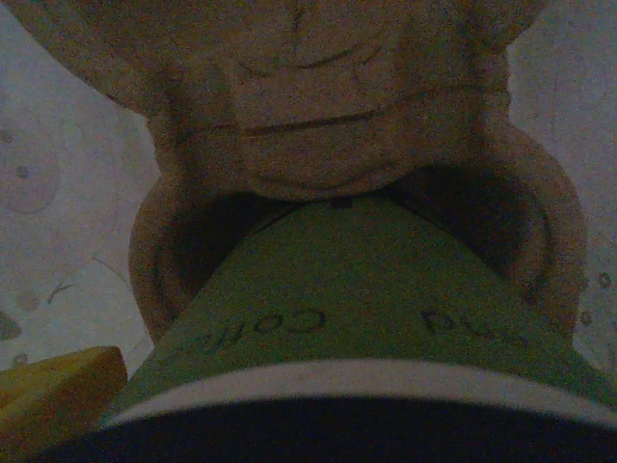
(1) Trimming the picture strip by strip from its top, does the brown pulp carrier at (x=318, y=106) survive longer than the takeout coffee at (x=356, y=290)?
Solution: no
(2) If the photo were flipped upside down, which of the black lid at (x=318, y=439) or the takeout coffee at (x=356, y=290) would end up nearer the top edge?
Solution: the black lid
